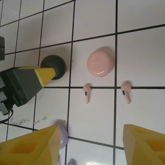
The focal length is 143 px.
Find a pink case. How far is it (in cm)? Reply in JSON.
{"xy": [100, 61], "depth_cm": 25.0}
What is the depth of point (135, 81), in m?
0.24
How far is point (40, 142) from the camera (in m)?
0.07
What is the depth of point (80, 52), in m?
0.30
